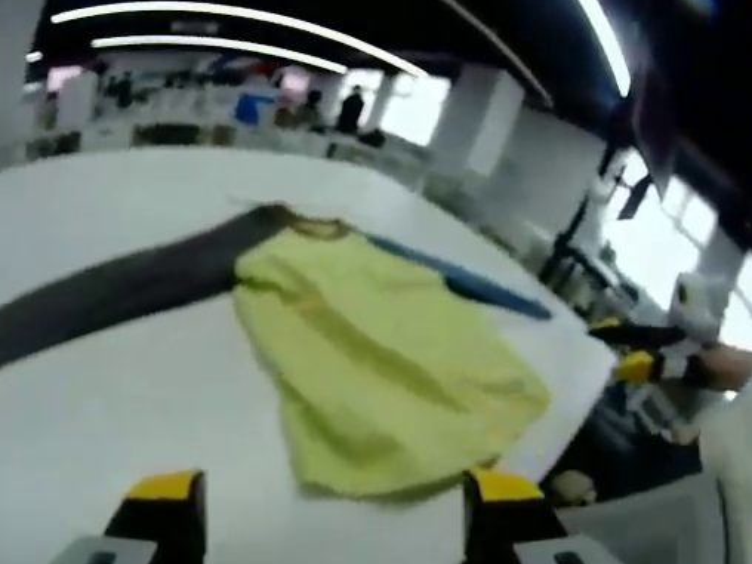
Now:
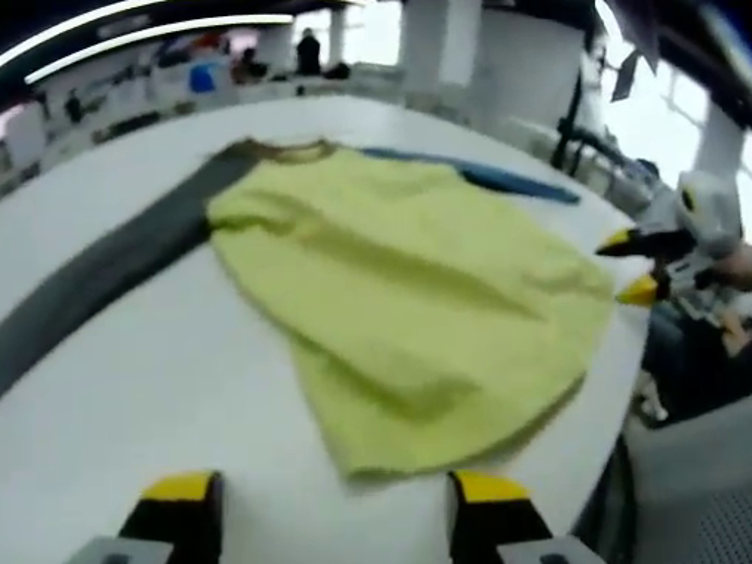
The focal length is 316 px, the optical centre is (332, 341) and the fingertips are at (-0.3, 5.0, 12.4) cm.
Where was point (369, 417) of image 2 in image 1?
[324, 450]
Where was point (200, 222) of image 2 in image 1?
[227, 274]
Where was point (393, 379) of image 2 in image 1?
[345, 430]
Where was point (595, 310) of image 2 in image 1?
[526, 411]
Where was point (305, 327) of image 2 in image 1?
[292, 381]
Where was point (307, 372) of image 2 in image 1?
[286, 412]
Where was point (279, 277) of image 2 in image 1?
[280, 338]
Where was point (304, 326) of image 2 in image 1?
[291, 379]
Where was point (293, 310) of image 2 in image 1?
[286, 365]
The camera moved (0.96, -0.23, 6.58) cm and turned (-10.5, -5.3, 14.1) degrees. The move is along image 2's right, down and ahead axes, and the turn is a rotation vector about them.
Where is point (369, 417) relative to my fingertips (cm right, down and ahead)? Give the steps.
Same point in image 1: (324, 450)
Lens distortion: too large to triangulate
Depth ≈ 13.4 cm
Right of the camera = (x - centre x) * depth / focal length = (369 - 332) * 13.4 / 316 = 1.6 cm
Down from the camera = (y - centre y) * depth / focal length = (417 - 341) * 13.4 / 316 = 3.2 cm
From the fingertips = (right, down, depth) - fingertips = (1.6, 3.2, 13.4) - (-0.3, 5.0, 12.4) = (1.9, -1.8, 1.0) cm
Between the fingers? maybe
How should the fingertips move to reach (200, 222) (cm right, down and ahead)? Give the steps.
Same point in image 1: (227, 274)
Lens distortion: too large to triangulate
Depth ≈ 23.2 cm
Right of the camera ≈ -10.9 cm
Down from the camera ≈ -9.9 cm
From the fingertips = (right, down, depth) - fingertips = (-10.9, -9.9, 23.2) - (-0.3, 5.0, 12.4) = (-10.6, -14.9, 10.8) cm
Between the fingers? no
